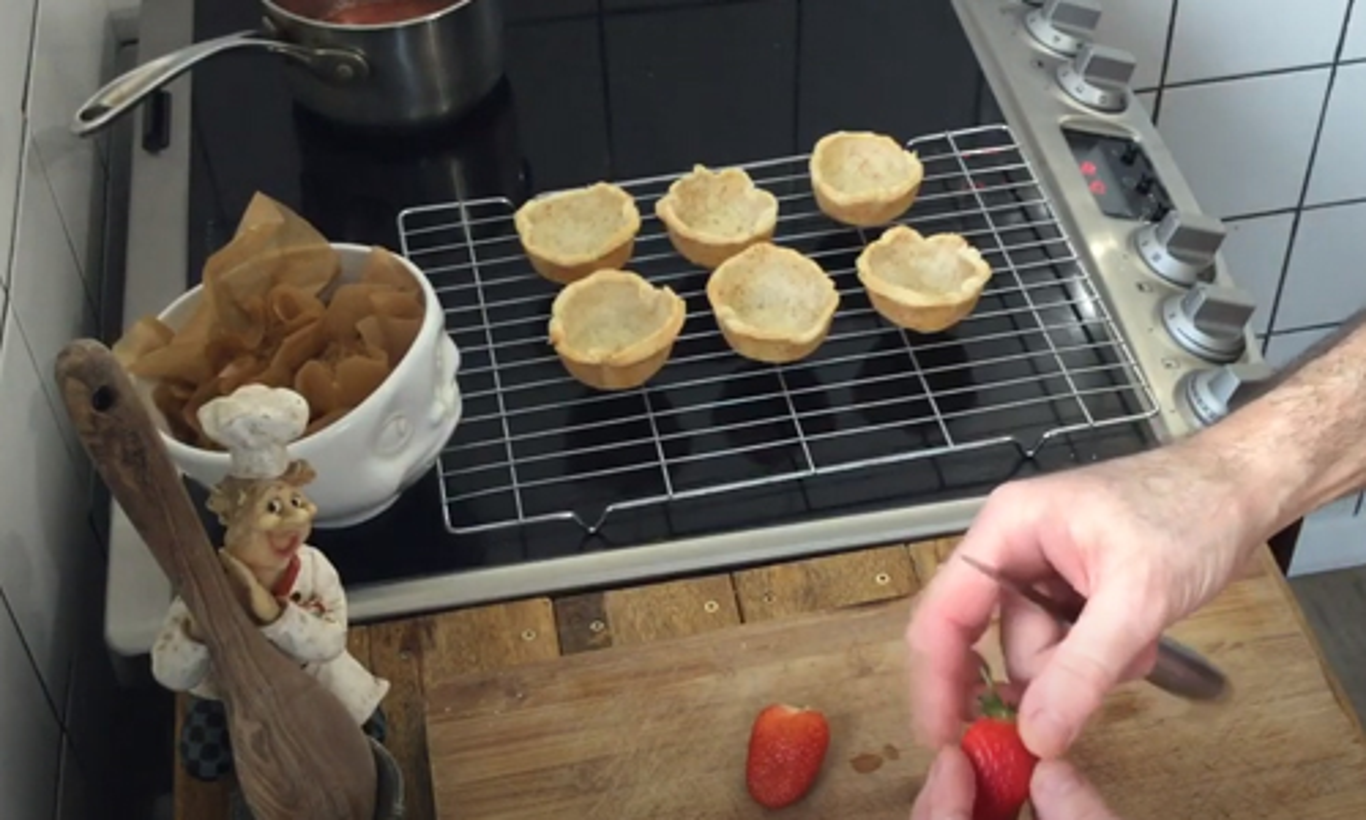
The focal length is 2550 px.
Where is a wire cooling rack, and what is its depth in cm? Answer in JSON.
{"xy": [760, 405], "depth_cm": 153.9}
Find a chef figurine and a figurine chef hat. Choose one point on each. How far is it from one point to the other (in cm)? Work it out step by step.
Chef figurine: pixel (266, 575), depth ≈ 122.4 cm
Figurine chef hat: pixel (255, 427), depth ≈ 118.4 cm
Gap across the image ≈ 7.1 cm
Depth gap = 122.4 - 118.4 = 4.0 cm
Total distance = sqrt(gap across the image^2 + depth gap^2) = sqrt(7.1^2 + 4.0^2) = 8.1 cm
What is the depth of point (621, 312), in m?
1.58
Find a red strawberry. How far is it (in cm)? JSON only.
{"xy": [785, 753], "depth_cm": 134.5}
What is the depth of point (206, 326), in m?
1.41
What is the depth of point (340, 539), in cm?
147.8
